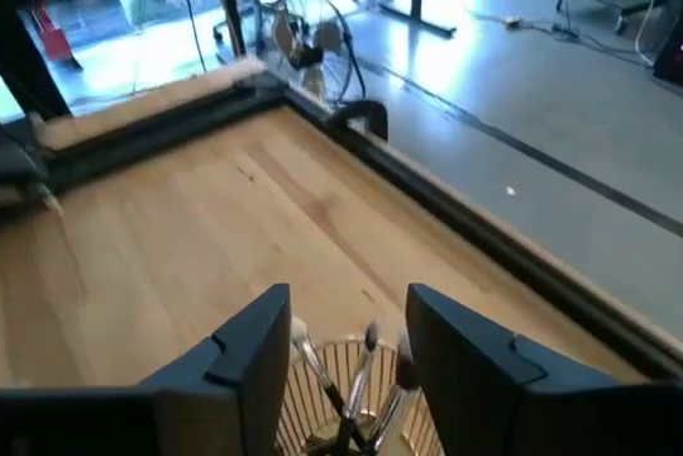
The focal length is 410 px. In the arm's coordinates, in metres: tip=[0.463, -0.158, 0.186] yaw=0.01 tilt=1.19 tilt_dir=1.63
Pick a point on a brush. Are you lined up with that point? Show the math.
Brush: at (405, 386)
Spot straight below the gripper: (368, 441)
Gap right in the picture: about 0.018 m
Gap up in the picture: about 0.018 m
Picture right, in the arm's axes = (cos(yaw), sin(yaw)) = (cos(0.01), sin(0.01)) = (1.000, 0.010)
Picture up, in the arm's axes = (-sin(yaw), cos(yaw)) = (-0.010, 1.000)
Move = gap right * picture right + gap up * picture up = 0.018 * (1.000, 0.010) + 0.018 * (-0.010, 1.000) = (0.018, 0.018) m
New position = tip + move = (0.463, -0.158) + (0.018, 0.018) = (0.481, -0.140) m
Length of the move = sqrt(0.018^2 + 0.018^2) = 0.025 m
Lined up (within 0.02 m)? 0.025 >= 0.02, so no
